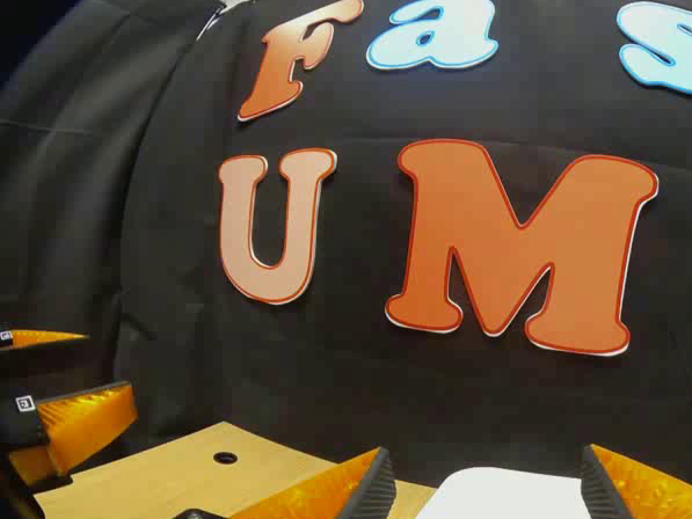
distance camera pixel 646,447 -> 36.7 cm
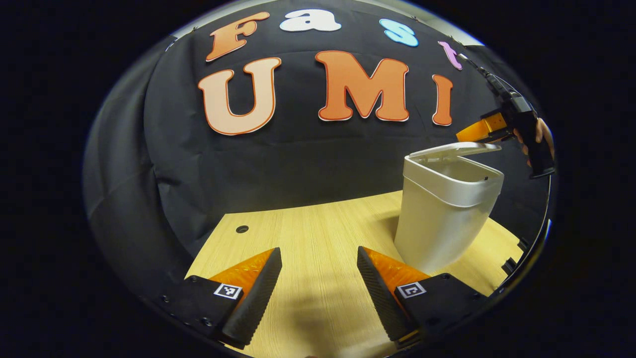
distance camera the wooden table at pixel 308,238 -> 48.4 cm
